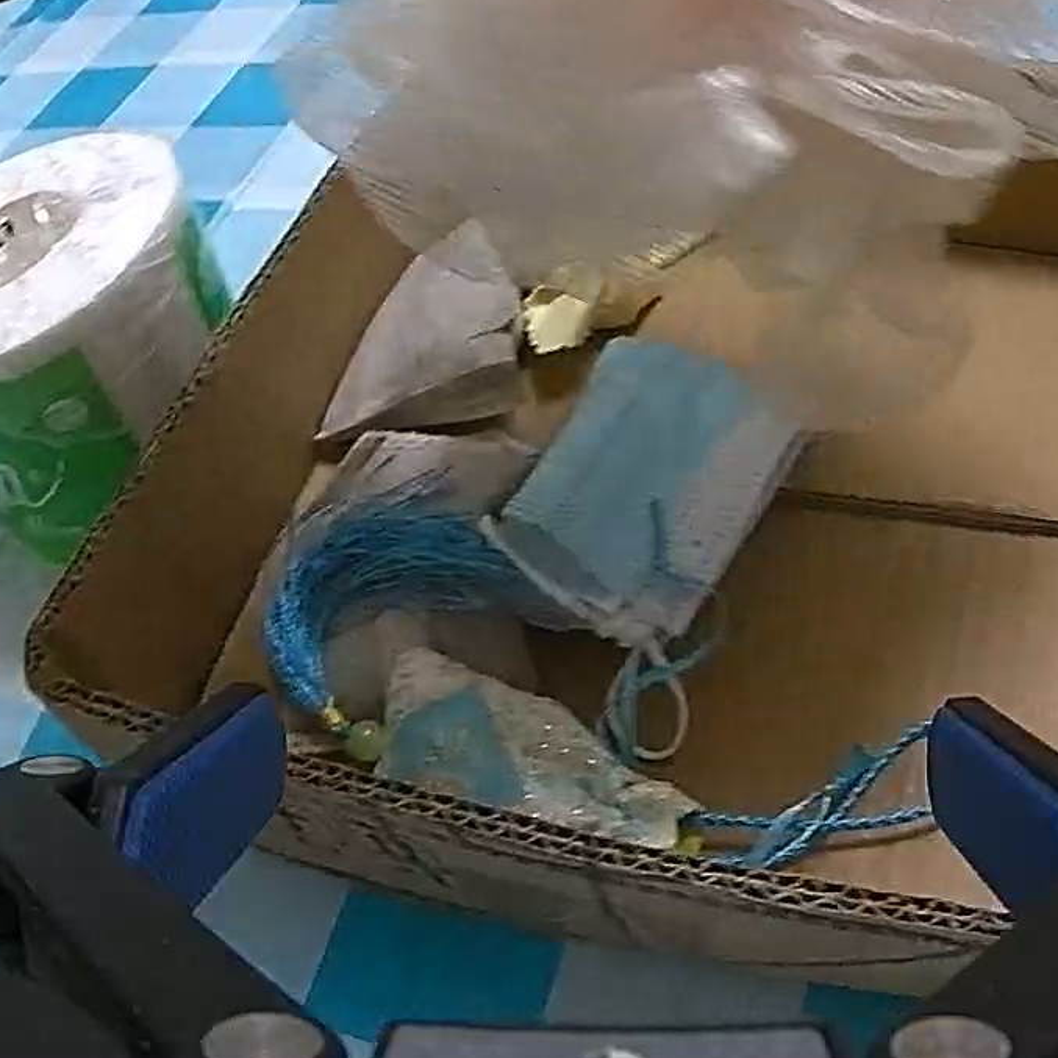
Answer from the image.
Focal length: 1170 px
Q: Once the picture is rotated 180 degrees, which would have the larger top-origin y pixel value, the tassel or the blue face mask?
A: the blue face mask
Q: Suppose the camera faces due south. Is the green-wrapped paper roll on the east or west side of the blue face mask?
A: east
Q: When the tassel is spotted before the green-wrapped paper roll during a straight side-to-side glance across the photo, toward which side, right or left, is the glance moving?
A: left
Q: If y grows downward from the top of the photo, does the tassel have a smaller y than the blue face mask?
A: no
